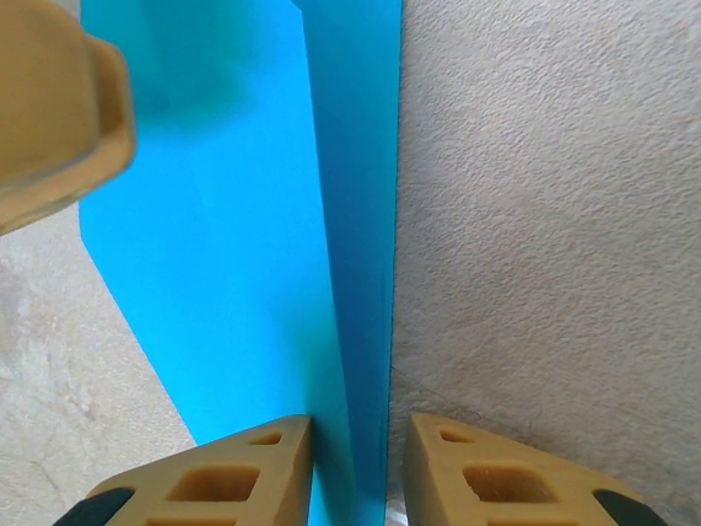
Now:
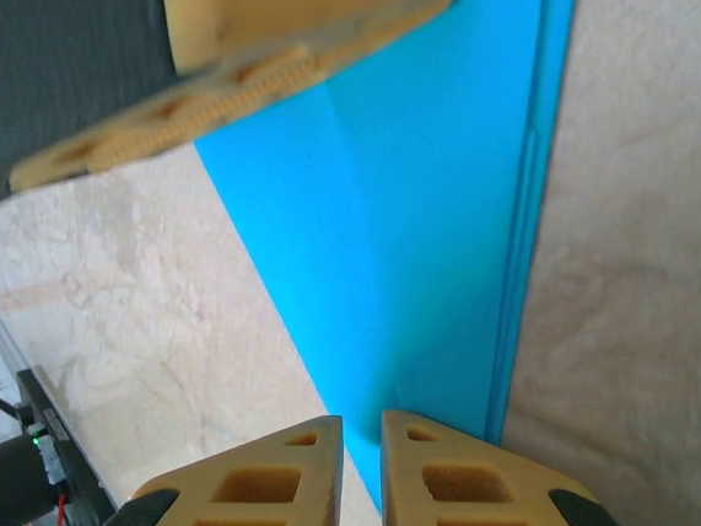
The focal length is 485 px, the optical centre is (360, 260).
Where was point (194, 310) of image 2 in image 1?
[84, 410]
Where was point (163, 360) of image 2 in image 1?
[37, 459]
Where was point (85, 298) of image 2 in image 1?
out of view
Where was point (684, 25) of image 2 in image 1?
[484, 260]
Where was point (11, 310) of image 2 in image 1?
out of view
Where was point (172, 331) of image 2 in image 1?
[53, 429]
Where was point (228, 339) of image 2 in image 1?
[121, 441]
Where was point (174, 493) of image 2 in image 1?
on the gripper
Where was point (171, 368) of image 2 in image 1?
[46, 467]
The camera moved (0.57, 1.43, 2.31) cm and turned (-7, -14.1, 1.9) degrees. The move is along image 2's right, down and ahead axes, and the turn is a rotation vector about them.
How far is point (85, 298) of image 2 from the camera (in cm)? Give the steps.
Same point in image 1: out of view, so can't triangulate
Depth by eye ≈ 24.3 cm
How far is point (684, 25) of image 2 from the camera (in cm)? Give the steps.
Same point in image 1: (484, 260)
Lens distortion: small
With the camera's turn undone = (484, 260) rotated by (7, 14.1, -1.9) degrees = (623, 190)
Disparity in y = 190 − 25 = 165 px
Pixels from centre = 190 − 260 = -70 px
Depth = (focal length × move down − pixels from centre × move ahead) / disparity = (485 × 1.43 − (-70) × 2.31) / 165 = (693.55 − (-161.7)) / 165 = 855.25 / 165 = 5.2 cm
